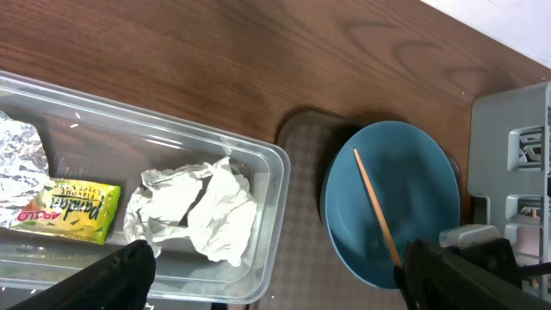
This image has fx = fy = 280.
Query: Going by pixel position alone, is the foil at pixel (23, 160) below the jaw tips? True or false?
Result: false
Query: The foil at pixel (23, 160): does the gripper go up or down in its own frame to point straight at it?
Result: down
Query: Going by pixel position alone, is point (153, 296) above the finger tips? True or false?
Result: false
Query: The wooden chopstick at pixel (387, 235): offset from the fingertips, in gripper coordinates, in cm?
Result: right by 14.2, down by 17.7, forward by 20.6
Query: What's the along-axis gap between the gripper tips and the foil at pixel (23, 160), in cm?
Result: 15.0
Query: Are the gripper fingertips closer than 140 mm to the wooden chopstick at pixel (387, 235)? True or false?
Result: false
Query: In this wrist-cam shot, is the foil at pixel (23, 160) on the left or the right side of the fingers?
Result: left
